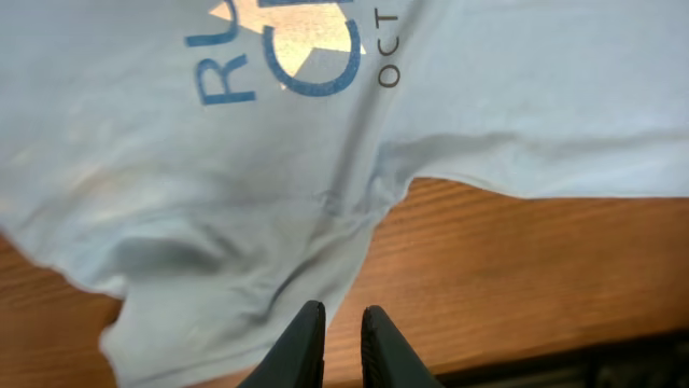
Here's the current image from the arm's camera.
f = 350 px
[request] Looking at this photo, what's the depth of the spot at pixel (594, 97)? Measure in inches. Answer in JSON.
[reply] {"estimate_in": 9.6}
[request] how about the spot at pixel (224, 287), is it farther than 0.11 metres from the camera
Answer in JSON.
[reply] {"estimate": true}
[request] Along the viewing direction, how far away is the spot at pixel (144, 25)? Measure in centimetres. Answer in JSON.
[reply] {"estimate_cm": 19.1}
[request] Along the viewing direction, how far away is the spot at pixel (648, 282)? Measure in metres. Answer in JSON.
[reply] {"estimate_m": 0.303}
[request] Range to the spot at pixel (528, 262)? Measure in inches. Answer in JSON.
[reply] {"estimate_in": 10.9}
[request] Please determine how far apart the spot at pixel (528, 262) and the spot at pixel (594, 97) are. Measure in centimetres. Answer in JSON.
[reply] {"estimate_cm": 13.0}
